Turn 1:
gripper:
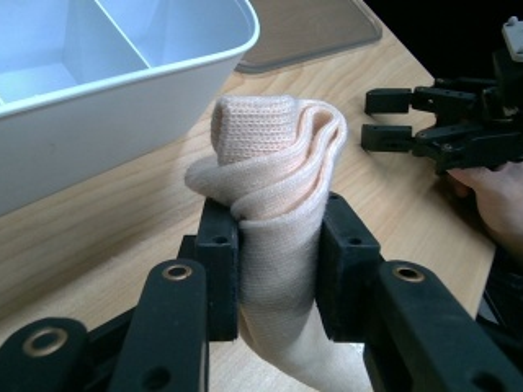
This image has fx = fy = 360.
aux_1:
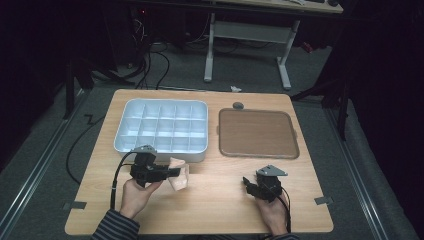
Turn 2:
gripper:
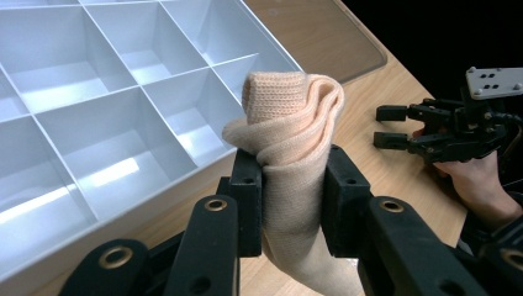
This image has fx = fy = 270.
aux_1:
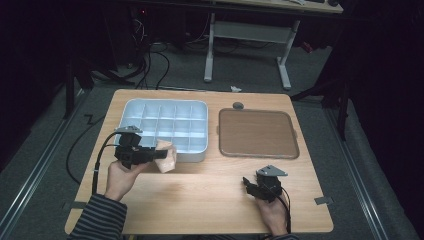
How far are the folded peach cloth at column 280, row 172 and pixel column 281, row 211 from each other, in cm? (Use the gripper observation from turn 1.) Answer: 0.9
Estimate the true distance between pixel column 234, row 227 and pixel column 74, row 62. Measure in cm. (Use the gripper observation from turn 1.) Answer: 15.8
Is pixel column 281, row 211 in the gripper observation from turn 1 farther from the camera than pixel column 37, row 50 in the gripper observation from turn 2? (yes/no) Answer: No.
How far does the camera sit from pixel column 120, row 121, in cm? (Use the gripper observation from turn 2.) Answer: 19.9
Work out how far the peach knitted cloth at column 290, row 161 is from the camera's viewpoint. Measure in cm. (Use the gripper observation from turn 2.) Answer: 8.3
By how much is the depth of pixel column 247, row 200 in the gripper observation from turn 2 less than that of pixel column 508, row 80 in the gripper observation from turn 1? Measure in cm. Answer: 18.6
